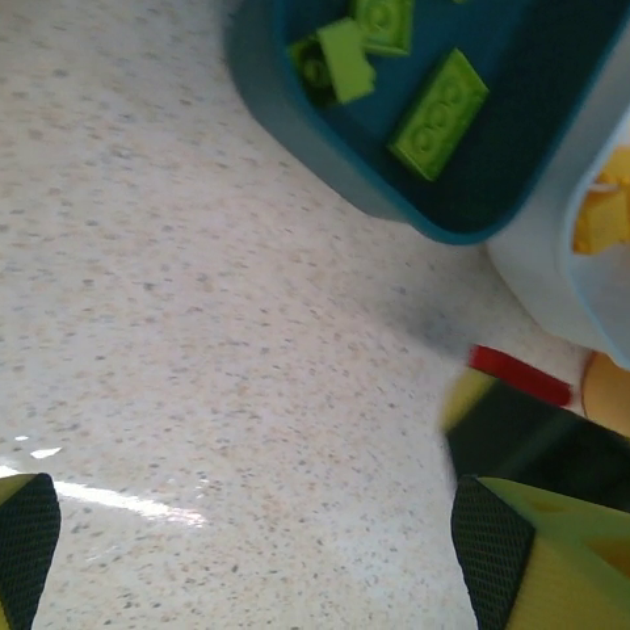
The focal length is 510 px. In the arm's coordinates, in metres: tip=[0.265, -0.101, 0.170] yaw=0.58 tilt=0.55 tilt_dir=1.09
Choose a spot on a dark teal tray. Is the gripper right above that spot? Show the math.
Dark teal tray: pixel (538, 51)
Spot straight below the gripper: (92, 323)
Error right in the image ≈ 0.241 m
Error up in the image ≈ 0.134 m
Image right, in the arm's axes = (cos(yaw), sin(yaw)) = (cos(0.58), sin(0.58)) = (0.836, 0.548)
Image up, in the arm's axes = (-sin(yaw), cos(yaw)) = (-0.548, 0.836)
Move = error right × image right + error up × image up = 0.241 × (0.836, 0.548) + 0.134 × (-0.548, 0.836) = (0.128, 0.244) m
Target = tip + move = (0.265, -0.101) + (0.128, 0.244) = (0.393, 0.143) m
Distance to move = √(0.128² + 0.244²) = 0.276 m
Lined up (within 0.02 m)? 0.276 ≥ 0.02, so no
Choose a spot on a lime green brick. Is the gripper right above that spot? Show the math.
Lime green brick: pixel (436, 124)
Spot straight below the gripper: (92, 323)
Error right in the image ≈ 0.188 m
Error up in the image ≈ 0.096 m
Image right, in the arm's axes = (cos(yaw), sin(yaw)) = (cos(0.58), sin(0.58)) = (0.836, 0.548)
Image up, in the arm's axes = (-sin(yaw), cos(yaw)) = (-0.548, 0.836)
Move = error right × image right + error up × image up = 0.188 × (0.836, 0.548) + 0.096 × (-0.548, 0.836) = (0.105, 0.183) m
Target = tip + move = (0.265, -0.101) + (0.105, 0.183) = (0.370, 0.082) m
Distance to move = √(0.105² + 0.183²) = 0.211 m
Lined up (within 0.02 m)? 0.211 ≥ 0.02, so no
